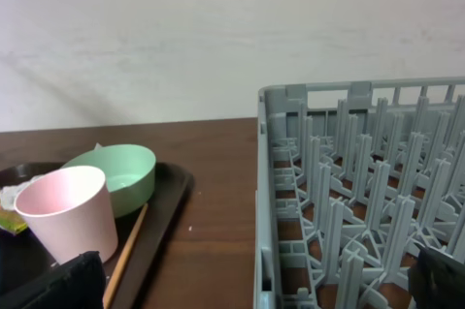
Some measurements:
From which side should air be blown at the black tray at [27, 261] to move it toward the photo's middle, right or left? Left
Should someone behind the camera, looking the same way, grab the black tray at [27, 261] with their left or right hand to avoid reaching across their body? Left
Would a person facing the camera need to reach to their right to get the mint green bowl at [126, 160]? Yes
If a crop mistakenly cut the pink cup out of the photo, which half was removed, left or right? Left
If the mint green bowl at [126, 160] gets towed away from the middle of the image, which side goes first, right or left? Left
